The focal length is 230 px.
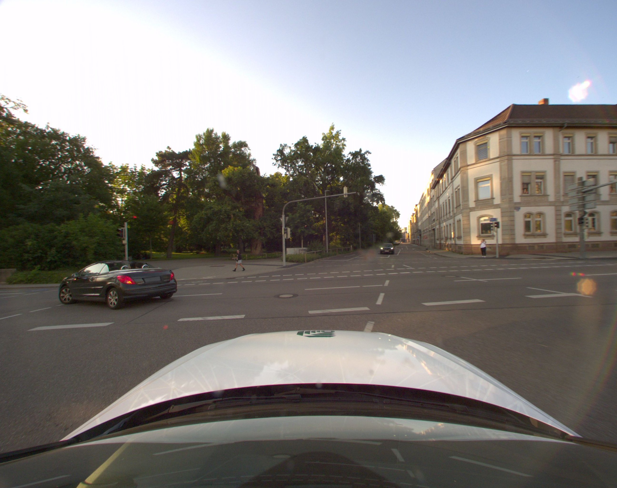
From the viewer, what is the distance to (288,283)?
10.4 metres

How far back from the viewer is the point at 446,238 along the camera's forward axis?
36.2m

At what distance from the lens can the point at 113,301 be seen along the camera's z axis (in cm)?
654

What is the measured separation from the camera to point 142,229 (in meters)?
31.5

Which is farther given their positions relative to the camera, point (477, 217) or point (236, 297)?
point (477, 217)

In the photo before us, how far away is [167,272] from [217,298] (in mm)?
1705

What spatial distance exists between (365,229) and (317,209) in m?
24.9

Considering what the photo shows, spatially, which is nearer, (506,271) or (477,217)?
(506,271)

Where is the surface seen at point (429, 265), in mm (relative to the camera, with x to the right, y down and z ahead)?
(7902, 1536, 15660)

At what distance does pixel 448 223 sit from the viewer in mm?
35078

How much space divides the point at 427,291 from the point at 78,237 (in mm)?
21480

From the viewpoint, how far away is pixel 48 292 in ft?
37.0

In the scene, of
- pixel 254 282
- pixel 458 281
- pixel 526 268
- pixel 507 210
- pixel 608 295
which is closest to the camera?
pixel 608 295

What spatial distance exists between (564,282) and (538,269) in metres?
4.90

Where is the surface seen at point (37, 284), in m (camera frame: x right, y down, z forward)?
(-15.72, 2.34, 13.17)

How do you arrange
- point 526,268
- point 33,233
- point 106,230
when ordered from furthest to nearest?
point 106,230 → point 33,233 → point 526,268

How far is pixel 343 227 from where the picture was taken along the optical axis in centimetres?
3712

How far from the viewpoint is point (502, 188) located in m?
21.9

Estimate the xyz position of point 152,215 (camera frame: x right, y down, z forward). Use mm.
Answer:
(-21890, -3664, 31617)

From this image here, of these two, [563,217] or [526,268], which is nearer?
[526,268]

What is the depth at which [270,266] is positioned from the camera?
19.1m

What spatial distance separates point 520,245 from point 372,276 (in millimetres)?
19444

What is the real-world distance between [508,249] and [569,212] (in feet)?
24.5
